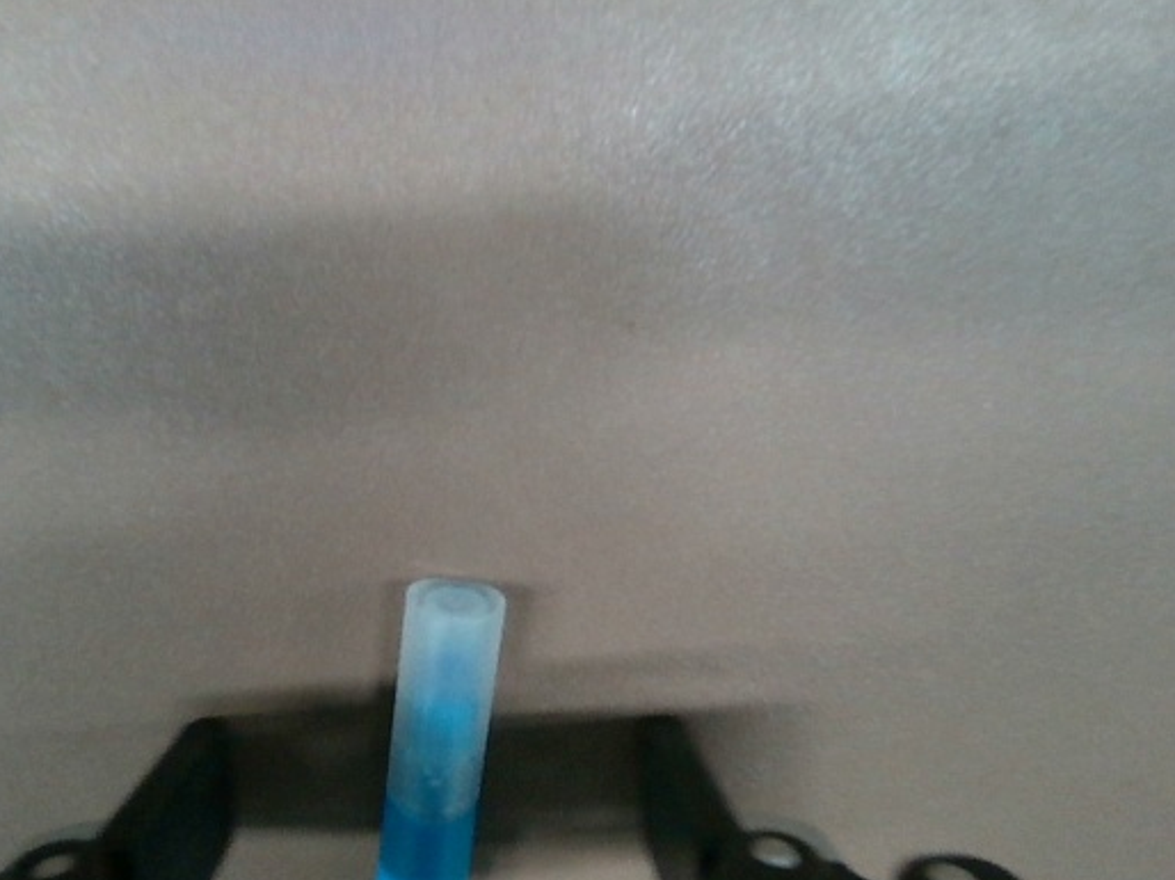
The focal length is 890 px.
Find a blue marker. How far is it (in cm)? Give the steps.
Location: (456, 616)
Edges: (389, 771), (478, 782)
Size in pixels = √((478 - 389)² + (782 - 771)²) = 90 px
Actual size ≈ 1.3 cm
Distance from the camera = focal length · actual size / size in pixels = 890 · 1.3 / 90 = 12.9 cm
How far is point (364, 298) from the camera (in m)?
0.125
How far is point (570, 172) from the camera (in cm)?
12.1
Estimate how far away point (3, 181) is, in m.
0.122
